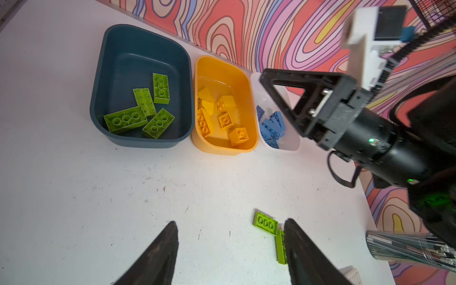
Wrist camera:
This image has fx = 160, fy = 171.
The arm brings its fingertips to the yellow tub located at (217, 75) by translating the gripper 2.8 centimetres to the left, 3.5 centimetres up and 43.8 centimetres forward.
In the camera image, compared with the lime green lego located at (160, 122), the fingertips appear lower.
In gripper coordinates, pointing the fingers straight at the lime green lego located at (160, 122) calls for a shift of 14.0 centimetres to the left and 3.2 centimetres down.
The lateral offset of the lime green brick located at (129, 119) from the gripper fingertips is 19.1 centimetres to the left.
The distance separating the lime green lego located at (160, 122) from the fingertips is 29.4 centimetres.
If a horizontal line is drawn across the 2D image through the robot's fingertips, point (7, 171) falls above it.
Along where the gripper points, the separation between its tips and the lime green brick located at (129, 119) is 23.5 centimetres.
